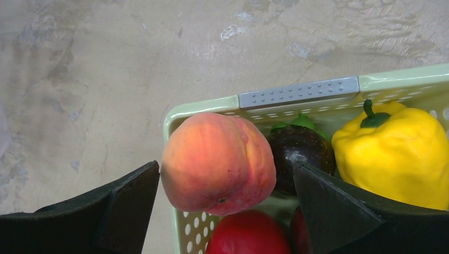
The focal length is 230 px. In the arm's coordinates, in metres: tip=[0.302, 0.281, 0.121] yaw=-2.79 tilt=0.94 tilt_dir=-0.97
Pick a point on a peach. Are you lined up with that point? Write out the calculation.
Peach: at (218, 170)
Where the gripper would land if lowered vertically: (225, 170)
Gap right in the picture ≈ 0.002 m
Gap up in the picture ≈ 0.002 m
Picture right, in the arm's axes = (cos(yaw), sin(yaw)) = (cos(-2.79), sin(-2.79)) = (-0.939, -0.344)
Picture up, in the arm's axes = (-sin(yaw), cos(yaw)) = (0.344, -0.939)
Move = gap right × picture right + gap up × picture up = 0.002 × (-0.939, -0.344) + 0.002 × (0.344, -0.939) = (-0.001, -0.003) m
New position = tip + move = (0.302, 0.281) + (-0.001, -0.003) = (0.301, 0.278) m
Length of the move = √((-0.001)² + (-0.003)²) = 0.003 m
Lined up (within 0.02 m)? 0.003 < 0.02, so yes
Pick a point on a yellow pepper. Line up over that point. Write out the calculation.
Yellow pepper: at (390, 144)
Where the gripper would land if lowered vertically: (225, 170)
Gap right in the picture ≈ 0.102 m
Gap up in the picture ≈ 0.018 m
Picture right, in the arm's axes = (cos(yaw), sin(yaw)) = (cos(-2.79), sin(-2.79)) = (-0.939, -0.344)
Picture up, in the arm's axes = (-sin(yaw), cos(yaw)) = (0.344, -0.939)
Move = gap right × picture right + gap up × picture up = 0.102 × (-0.939, -0.344) + 0.018 × (0.344, -0.939) = (-0.090, -0.052) m
New position = tip + move = (0.302, 0.281) + (-0.090, -0.052) = (0.212, 0.229) m
Length of the move = √((-0.090)² + (-0.052)²) = 0.104 m
Lined up before the move (within 0.02 m)? 0.104 ≥ 0.02, so no
